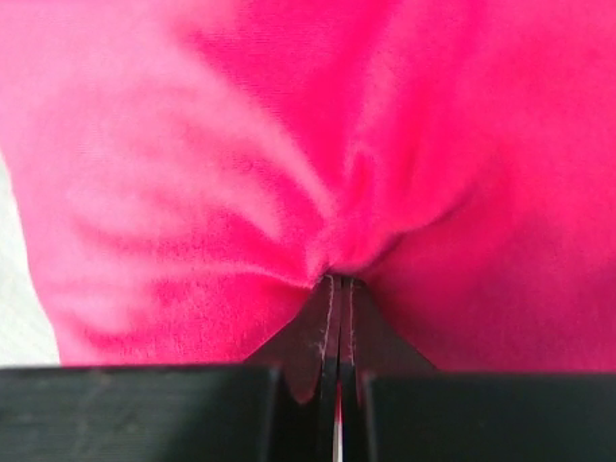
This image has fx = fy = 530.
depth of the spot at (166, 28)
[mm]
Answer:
128 mm.
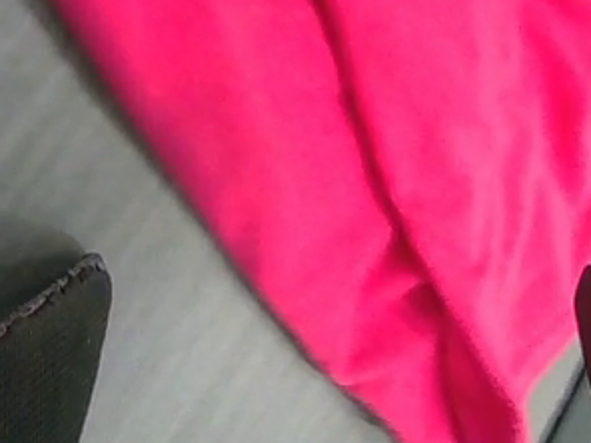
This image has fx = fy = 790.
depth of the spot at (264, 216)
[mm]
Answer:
173 mm.
